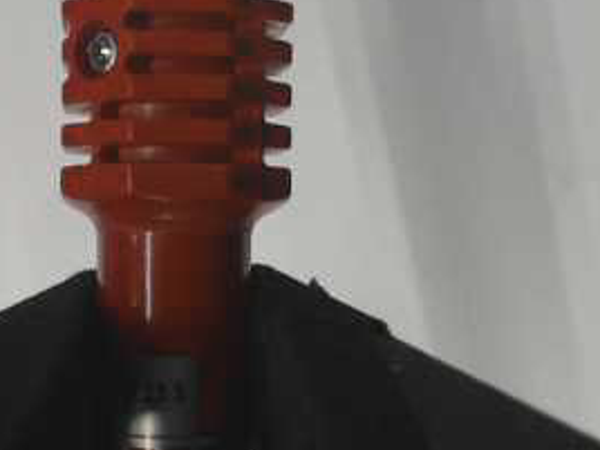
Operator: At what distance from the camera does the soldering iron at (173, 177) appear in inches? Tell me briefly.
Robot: About 5.7 in.
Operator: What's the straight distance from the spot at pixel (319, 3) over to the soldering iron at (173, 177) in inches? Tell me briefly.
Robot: About 2.9 in.
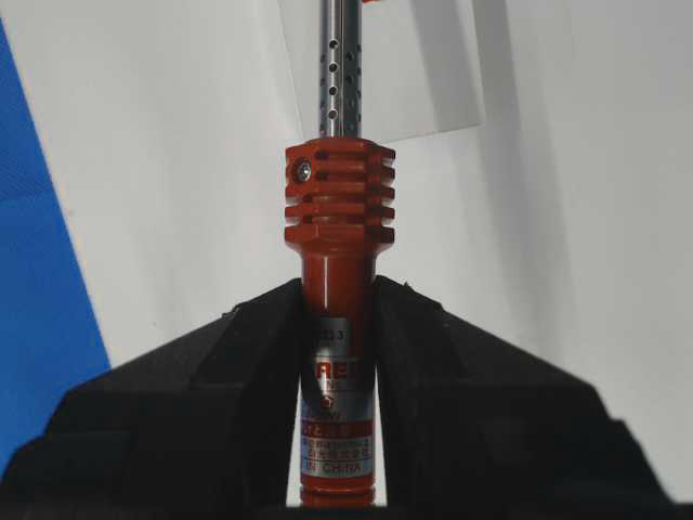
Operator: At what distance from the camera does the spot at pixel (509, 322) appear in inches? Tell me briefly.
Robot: About 9.6 in.
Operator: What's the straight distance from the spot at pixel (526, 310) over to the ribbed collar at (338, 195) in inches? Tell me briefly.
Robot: About 4.8 in.
